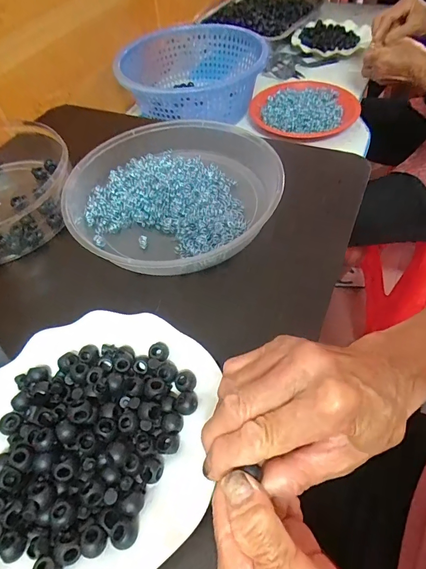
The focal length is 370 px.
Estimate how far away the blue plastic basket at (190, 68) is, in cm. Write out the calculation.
Edge pixels: (113, 63), (262, 71)
True size ≈ 28.6 cm
Size in the image = sqrt((262 - 113)^2 + (71 - 63)^2) = 149 px
Depth = focal length * true size / size in the image = 370 * 28.6 / 149 = 71.0 cm
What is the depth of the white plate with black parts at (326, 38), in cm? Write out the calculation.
Edge pixels: (290, 38), (370, 38)
True size ≈ 19.1 cm
Size in the image = 370 - 290 = 80 px
Depth = focal length * true size / size in the image = 370 * 19.1 / 80 = 88.3 cm
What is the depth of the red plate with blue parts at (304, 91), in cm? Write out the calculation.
Edge pixels: (248, 110), (360, 110)
True size ≈ 20.7 cm
Size in the image = 360 - 248 = 112 px
Depth = focal length * true size / size in the image = 370 * 20.7 / 112 = 68.4 cm
